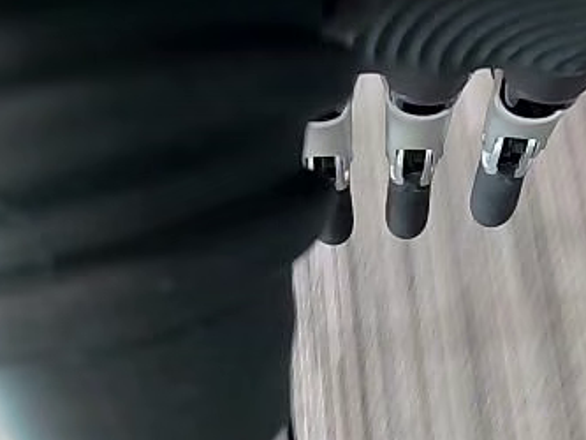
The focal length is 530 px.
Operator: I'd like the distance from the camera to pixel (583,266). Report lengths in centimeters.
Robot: 54.1cm
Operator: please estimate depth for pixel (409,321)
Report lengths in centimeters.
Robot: 61.6cm
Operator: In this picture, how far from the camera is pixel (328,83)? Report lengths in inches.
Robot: 2.7in
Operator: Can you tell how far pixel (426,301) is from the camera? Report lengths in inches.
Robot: 24.1in
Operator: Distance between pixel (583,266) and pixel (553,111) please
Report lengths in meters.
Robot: 0.486m
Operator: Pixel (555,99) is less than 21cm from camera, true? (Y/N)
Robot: Y
